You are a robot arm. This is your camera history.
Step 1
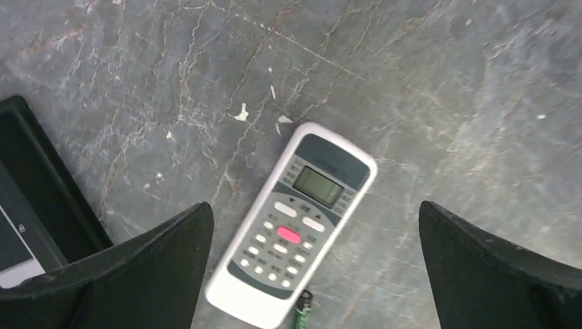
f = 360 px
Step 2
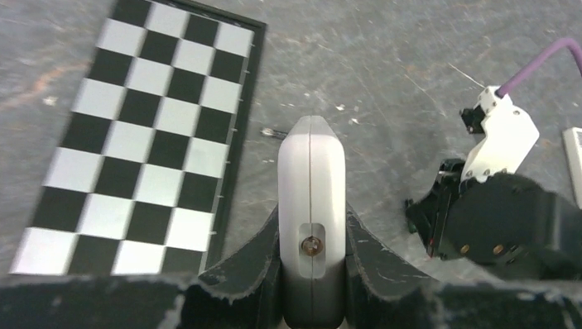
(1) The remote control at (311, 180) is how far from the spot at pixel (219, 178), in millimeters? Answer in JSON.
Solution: {"value_mm": 280}
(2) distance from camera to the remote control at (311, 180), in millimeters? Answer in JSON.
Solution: {"value_mm": 86}
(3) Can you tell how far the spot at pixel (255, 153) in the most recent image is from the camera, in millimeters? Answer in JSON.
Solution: {"value_mm": 411}
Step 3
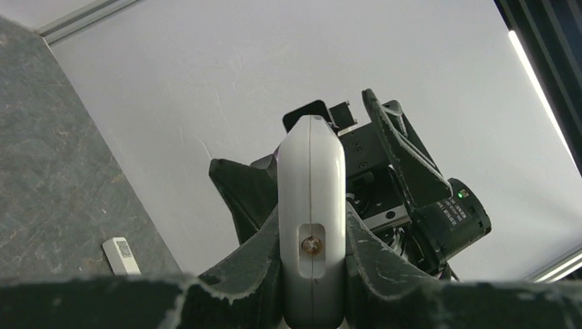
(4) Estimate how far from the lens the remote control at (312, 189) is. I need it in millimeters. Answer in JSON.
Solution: {"value_mm": 86}
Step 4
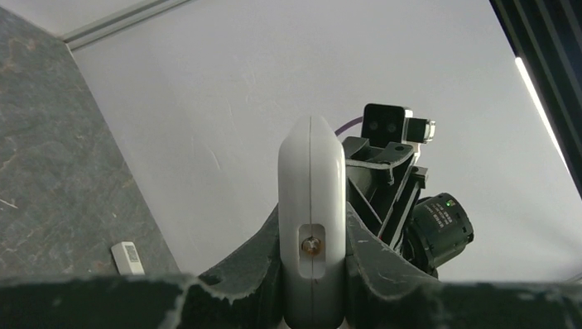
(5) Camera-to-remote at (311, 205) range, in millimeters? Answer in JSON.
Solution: {"value_mm": 87}
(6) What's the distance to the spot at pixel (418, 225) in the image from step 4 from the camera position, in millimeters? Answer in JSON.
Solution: {"value_mm": 325}
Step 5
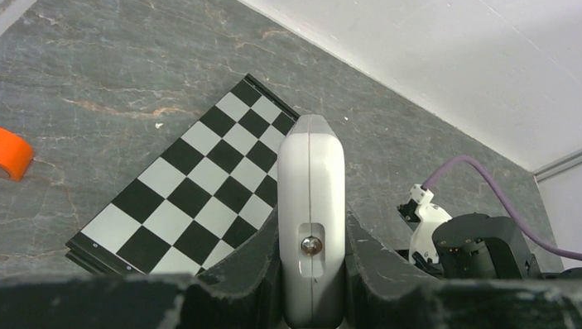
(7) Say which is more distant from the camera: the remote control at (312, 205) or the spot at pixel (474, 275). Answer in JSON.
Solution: {"value": "spot at pixel (474, 275)"}
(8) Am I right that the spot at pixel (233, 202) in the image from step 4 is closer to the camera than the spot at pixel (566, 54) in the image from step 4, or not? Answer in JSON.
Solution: {"value": true}
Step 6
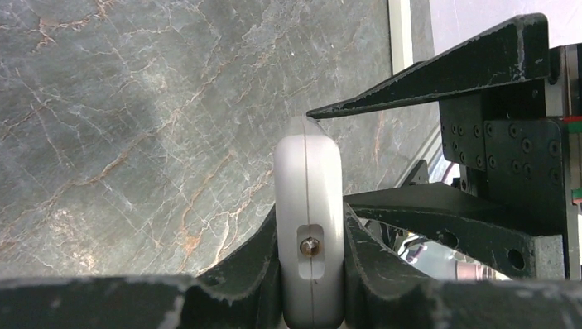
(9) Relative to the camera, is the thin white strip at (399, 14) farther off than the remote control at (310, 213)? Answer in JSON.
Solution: {"value": true}
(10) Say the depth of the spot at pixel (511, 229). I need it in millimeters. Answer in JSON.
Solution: {"value_mm": 126}
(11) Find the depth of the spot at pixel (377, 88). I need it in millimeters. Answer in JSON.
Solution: {"value_mm": 171}
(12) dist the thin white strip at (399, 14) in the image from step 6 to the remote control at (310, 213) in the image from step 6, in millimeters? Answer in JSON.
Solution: {"value_mm": 470}
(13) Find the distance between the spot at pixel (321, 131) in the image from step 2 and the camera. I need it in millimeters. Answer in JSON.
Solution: {"value_mm": 93}
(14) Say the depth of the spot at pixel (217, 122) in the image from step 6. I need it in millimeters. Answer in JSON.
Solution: {"value_mm": 251}
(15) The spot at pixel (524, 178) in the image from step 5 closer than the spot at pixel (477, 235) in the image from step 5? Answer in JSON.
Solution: {"value": false}
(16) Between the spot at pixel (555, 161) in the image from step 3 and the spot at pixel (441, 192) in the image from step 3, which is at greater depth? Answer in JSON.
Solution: {"value": "spot at pixel (555, 161) in the image from step 3"}
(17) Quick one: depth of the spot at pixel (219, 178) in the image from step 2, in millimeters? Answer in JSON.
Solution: {"value_mm": 356}
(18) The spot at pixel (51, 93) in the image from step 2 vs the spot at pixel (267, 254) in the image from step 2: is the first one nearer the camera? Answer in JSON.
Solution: {"value": false}
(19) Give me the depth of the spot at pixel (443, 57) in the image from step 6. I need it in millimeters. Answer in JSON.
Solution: {"value_mm": 142}
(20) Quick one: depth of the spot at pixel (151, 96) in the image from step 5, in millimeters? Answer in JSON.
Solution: {"value_mm": 474}
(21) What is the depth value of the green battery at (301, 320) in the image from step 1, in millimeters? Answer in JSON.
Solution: {"value_mm": 244}
